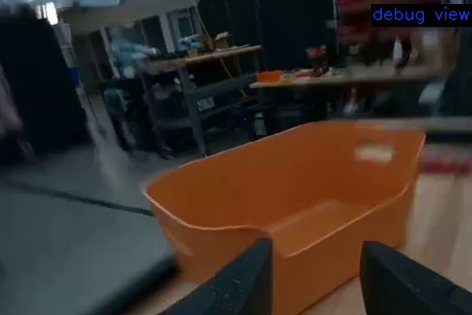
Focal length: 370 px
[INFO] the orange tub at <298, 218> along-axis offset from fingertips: 36.1 cm.
